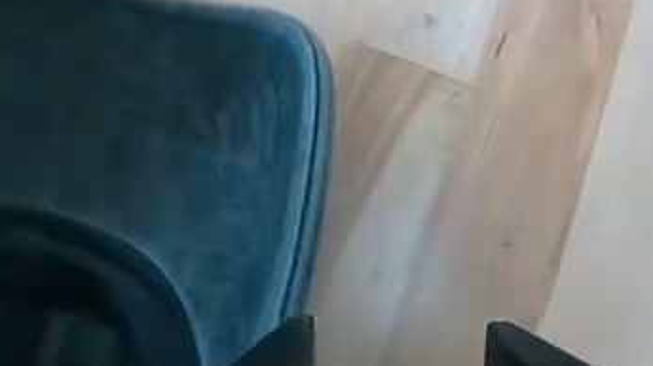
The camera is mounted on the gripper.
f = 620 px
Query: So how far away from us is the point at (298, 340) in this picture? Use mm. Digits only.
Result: 94
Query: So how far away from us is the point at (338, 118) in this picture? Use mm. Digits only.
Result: 200
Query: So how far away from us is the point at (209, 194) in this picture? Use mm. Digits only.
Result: 161
